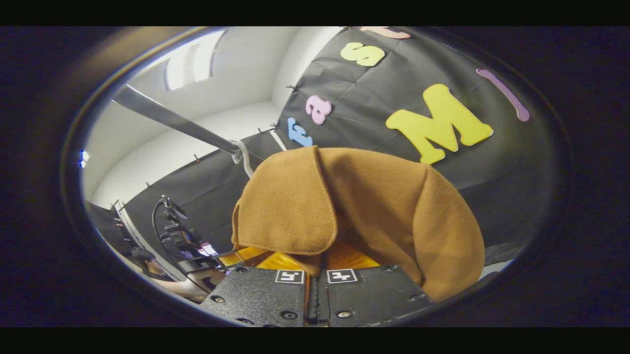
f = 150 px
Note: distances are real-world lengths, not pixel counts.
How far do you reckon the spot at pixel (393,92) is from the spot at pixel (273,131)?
1145 mm
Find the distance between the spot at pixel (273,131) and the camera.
1268 mm
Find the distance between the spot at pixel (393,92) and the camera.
373 mm
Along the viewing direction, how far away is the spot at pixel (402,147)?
522 mm
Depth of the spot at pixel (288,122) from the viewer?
1030 mm
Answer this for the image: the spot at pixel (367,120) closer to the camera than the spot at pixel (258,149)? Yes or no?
yes
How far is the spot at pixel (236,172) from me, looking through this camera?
1179 mm
